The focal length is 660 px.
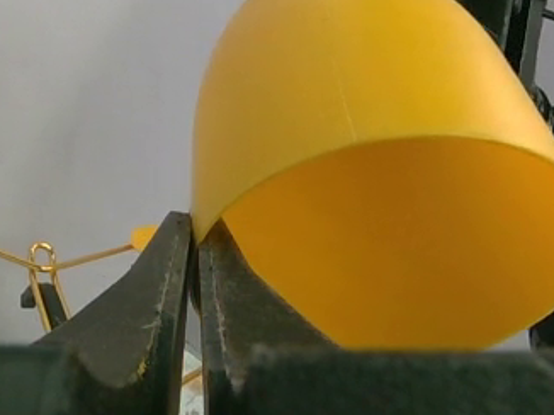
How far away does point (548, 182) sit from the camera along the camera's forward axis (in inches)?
5.91

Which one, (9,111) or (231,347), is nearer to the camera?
(231,347)

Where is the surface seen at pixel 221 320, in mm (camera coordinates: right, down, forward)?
(-8, 15, 89)

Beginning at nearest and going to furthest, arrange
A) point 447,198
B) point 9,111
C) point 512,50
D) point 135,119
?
point 447,198 → point 512,50 → point 9,111 → point 135,119

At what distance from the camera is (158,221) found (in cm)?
85.2

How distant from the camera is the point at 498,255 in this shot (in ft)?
0.53

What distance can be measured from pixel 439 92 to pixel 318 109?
0.02 m

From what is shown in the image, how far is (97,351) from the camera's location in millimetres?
76

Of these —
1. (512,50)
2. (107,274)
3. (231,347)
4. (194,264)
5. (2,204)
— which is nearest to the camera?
(231,347)

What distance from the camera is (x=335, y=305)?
6.74 inches

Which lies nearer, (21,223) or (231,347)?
(231,347)

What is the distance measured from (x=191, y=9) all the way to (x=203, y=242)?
0.62 meters

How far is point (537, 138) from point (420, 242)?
5.8cm

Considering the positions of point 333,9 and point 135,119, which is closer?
point 333,9

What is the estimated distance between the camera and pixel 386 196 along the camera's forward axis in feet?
0.61

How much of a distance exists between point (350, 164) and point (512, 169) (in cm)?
4.7

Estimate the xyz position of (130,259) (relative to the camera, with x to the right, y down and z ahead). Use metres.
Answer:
(-0.189, 0.066, 0.839)

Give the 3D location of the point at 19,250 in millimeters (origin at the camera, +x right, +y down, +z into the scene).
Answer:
(-261, 44, 651)

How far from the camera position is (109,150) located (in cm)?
69.7

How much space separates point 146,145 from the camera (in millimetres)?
749

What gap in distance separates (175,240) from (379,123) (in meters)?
0.04

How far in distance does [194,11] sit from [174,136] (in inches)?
6.26

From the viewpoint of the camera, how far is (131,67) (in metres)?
0.66
